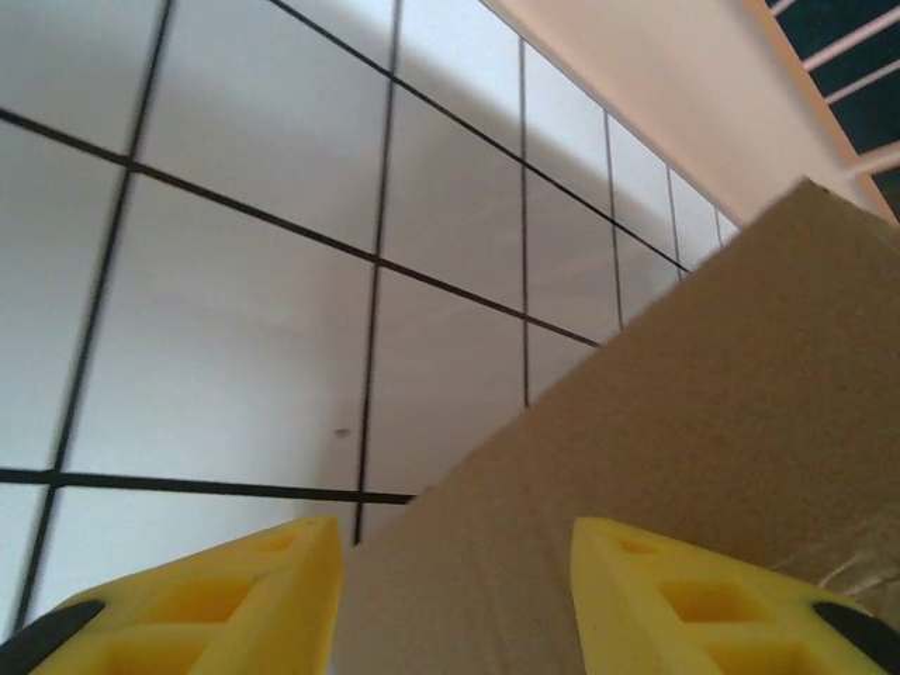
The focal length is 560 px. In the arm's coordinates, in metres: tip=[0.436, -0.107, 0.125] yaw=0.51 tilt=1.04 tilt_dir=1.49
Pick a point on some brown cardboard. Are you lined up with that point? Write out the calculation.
Brown cardboard: at (764, 467)
Spot straight below the gripper: (199, 538)
Gap right in the picture ≈ 0.032 m
Gap up in the picture ≈ 0.012 m
Picture right, in the arm's axes = (cos(yaw), sin(yaw)) = (cos(0.51), sin(0.51)) = (0.873, 0.488)
Picture up, in the arm's axes = (-sin(yaw), cos(yaw)) = (-0.488, 0.873)
Move = gap right · picture right + gap up · picture up = 0.032 · (0.873, 0.488) + 0.012 · (-0.488, 0.873) = (0.022, 0.026) m
Target = tip + move = (0.436, -0.107) + (0.022, 0.026) = (0.458, -0.081) m
Distance to move = √(0.022² + 0.026²) = 0.034 m
Lined up (within 0.02 m)? 0.034 ≥ 0.02, so no
